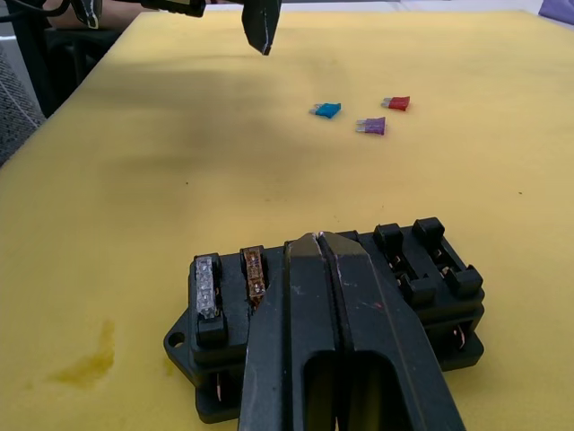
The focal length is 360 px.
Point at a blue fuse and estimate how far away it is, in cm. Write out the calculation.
Position in the image: (326, 109)
Edges: (309, 110), (338, 110)
Size in pixels = 338 − 309 = 29 px
Physical size ≈ 2.0 cm
Depth = focal length × physical size / size in pixels = 360 × 2.0 / 29 = 24.8 cm
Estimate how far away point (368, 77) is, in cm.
29.2
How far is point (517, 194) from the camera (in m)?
0.177
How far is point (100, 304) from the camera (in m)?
0.132
